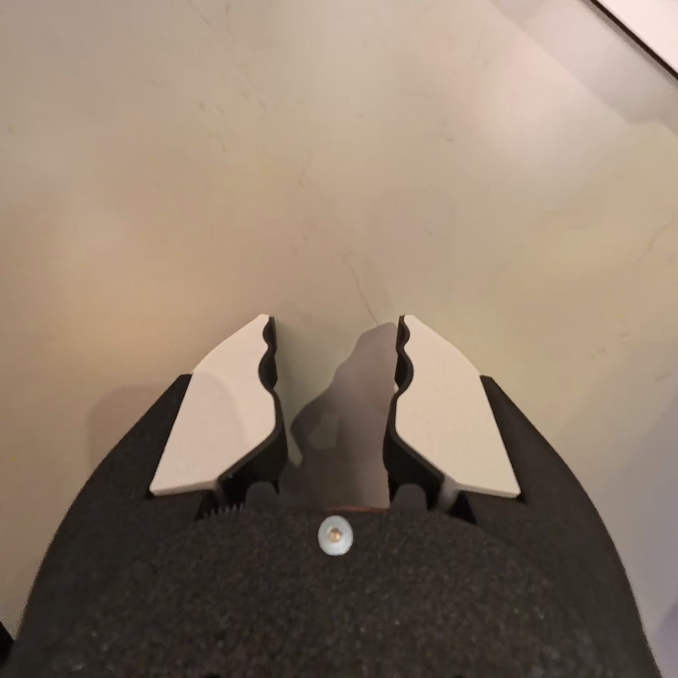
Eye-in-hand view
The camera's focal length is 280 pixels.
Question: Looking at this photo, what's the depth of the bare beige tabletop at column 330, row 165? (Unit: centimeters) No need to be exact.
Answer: 16 cm.

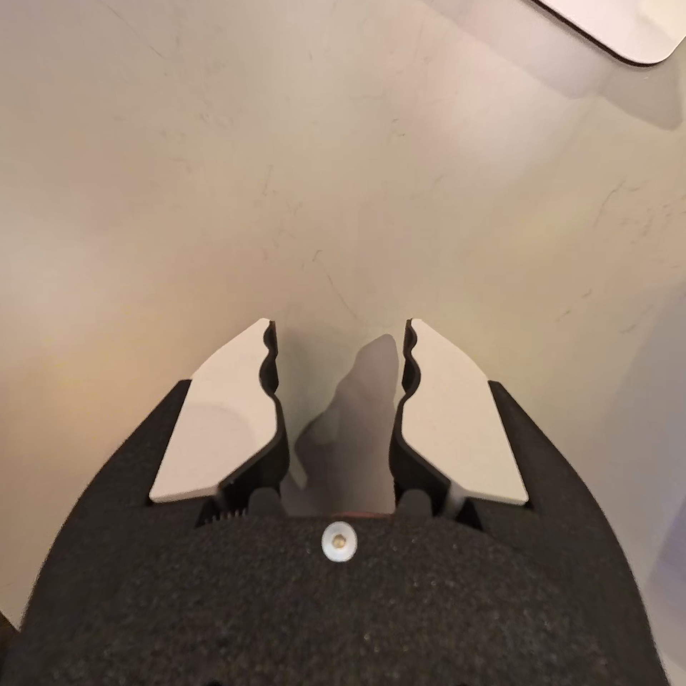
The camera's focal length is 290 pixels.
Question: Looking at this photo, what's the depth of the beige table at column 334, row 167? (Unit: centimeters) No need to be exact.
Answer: 18 cm.

